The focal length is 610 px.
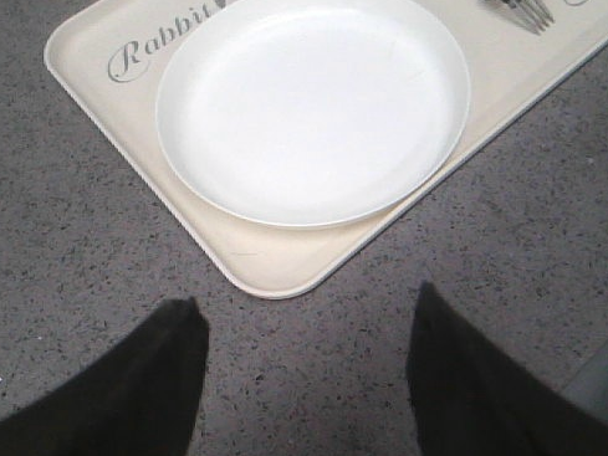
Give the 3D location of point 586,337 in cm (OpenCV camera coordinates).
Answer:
(13.1, 5.1, 28.7)

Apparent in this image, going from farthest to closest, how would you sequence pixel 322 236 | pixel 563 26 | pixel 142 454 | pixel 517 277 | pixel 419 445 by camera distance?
1. pixel 563 26
2. pixel 322 236
3. pixel 517 277
4. pixel 419 445
5. pixel 142 454

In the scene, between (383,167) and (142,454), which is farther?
(383,167)

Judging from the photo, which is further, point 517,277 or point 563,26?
point 563,26

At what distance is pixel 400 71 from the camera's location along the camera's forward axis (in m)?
0.373

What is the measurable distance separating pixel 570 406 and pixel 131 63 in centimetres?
38.3

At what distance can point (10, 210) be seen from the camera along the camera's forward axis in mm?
364

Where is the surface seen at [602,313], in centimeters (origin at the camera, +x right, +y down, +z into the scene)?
(14.1, 4.0, 29.2)

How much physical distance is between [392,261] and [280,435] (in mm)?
102

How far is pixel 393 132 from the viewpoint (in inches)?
13.87

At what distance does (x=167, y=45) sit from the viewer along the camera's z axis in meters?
0.412

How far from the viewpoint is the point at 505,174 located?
33.4 centimetres

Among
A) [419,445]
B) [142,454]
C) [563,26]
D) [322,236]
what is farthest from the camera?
[563,26]

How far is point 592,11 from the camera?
1.250 feet

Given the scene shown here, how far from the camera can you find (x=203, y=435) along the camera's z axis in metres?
0.288

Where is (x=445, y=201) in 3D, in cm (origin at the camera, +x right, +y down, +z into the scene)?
(7.7, -1.4, 33.1)

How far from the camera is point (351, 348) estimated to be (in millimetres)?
298

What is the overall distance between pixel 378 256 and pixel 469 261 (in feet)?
0.151

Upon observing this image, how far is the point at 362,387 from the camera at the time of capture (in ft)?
0.948

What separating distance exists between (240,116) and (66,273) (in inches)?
5.32

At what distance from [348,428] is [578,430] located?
215mm

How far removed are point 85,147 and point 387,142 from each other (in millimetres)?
187
